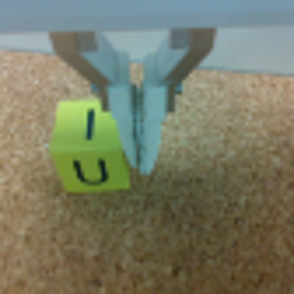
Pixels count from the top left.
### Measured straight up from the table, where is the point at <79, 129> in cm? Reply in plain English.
Relative to the table, the height of the point at <79, 129> is 3.9 centimetres.

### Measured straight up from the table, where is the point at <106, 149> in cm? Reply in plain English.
Measured up from the table, the point at <106, 149> is at 3.6 centimetres.

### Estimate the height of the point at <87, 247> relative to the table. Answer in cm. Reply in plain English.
Measured up from the table, the point at <87, 247> is at 0.0 centimetres.

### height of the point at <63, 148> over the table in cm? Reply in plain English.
Relative to the table, the height of the point at <63, 148> is 3.7 centimetres.

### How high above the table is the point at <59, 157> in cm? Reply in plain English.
The point at <59, 157> is 3.2 centimetres above the table.

